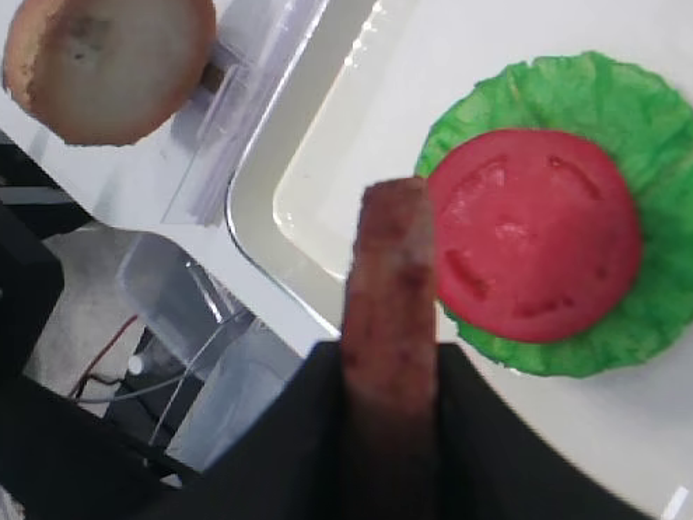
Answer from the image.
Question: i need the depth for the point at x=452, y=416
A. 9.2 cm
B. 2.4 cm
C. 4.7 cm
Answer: A.

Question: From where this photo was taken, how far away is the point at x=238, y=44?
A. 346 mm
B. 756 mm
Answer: A.

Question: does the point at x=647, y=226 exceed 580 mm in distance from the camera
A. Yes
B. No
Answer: B.

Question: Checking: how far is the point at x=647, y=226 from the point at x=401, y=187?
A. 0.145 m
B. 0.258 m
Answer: A.

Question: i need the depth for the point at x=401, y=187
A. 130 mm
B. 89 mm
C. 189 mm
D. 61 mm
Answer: A.

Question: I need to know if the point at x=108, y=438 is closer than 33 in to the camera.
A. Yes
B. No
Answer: A.

